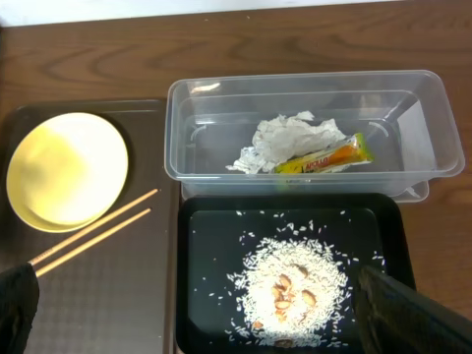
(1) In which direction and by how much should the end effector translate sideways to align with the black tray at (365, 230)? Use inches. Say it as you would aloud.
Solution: right by nine inches
